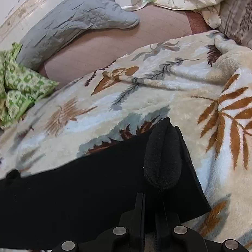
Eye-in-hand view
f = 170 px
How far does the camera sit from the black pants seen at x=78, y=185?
18.0 centimeters
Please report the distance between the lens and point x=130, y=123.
24.9 centimeters
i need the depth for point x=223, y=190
10.8 centimeters
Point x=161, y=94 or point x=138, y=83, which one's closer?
point x=161, y=94
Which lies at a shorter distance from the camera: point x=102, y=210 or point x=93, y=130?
point x=102, y=210
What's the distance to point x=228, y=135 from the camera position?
13.6 centimeters
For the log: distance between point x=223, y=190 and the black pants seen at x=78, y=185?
15.3 centimeters
